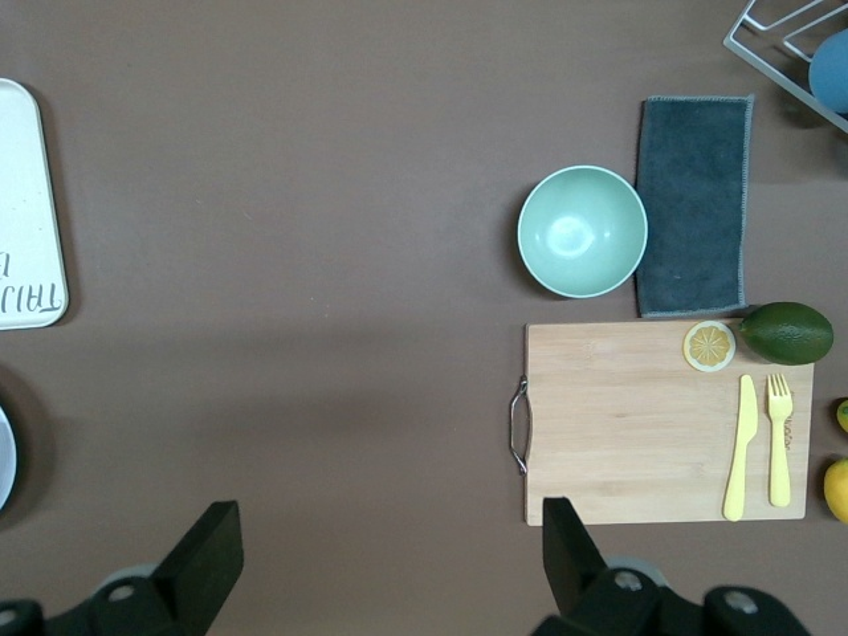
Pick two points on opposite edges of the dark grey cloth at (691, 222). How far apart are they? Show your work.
Real size ≈ 23.8 cm
Edge pixels: (688, 315), (696, 97)
Size in the image = √((696 − 688)² + (315 − 97)²) = 218 px
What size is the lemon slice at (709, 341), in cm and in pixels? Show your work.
Real size ≈ 5.7 cm
Edge pixels: (709, 321), (709, 371)
Size in the image = 371 − 321 = 50 px
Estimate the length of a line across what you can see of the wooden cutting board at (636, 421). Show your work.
Real size ≈ 32.4 cm
Edge pixels: (532, 424), (810, 418)
Size in the image = √((810 − 532)² + (424 − 418)²) = 278 px
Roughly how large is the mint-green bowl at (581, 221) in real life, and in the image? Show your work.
Real size ≈ 13.6 cm
Edge pixels: (583, 166), (583, 297)
Size in the image = 297 − 166 = 131 px
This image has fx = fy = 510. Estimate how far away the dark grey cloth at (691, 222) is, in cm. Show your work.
Depth = focal length × real size / size in the image = 510 × 23.8 / 218 = 55.7 cm
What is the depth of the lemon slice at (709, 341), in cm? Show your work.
Depth = focal length × real size / size in the image = 510 × 5.7 / 50 = 58.1 cm
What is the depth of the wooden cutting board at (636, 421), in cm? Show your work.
Depth = focal length × real size / size in the image = 510 × 32.4 / 278 = 59.4 cm
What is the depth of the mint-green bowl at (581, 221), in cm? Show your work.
Depth = focal length × real size / size in the image = 510 × 13.6 / 131 = 52.9 cm
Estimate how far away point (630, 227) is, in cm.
53.5
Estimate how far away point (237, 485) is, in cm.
59.8
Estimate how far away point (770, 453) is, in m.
0.589
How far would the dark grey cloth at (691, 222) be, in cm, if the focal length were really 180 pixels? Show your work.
Depth = focal length × real size / size in the image = 180 × 23.8 / 218 = 19.7 cm
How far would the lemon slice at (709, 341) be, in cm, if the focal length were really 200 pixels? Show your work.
Depth = focal length × real size / size in the image = 200 × 5.7 / 50 = 22.8 cm
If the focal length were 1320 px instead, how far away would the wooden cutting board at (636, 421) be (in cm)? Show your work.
Depth = focal length × real size / size in the image = 1320 × 32.4 / 278 = 153.8 cm
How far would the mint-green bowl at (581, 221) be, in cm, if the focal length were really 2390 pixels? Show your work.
Depth = focal length × real size / size in the image = 2390 × 13.6 / 131 = 248.1 cm
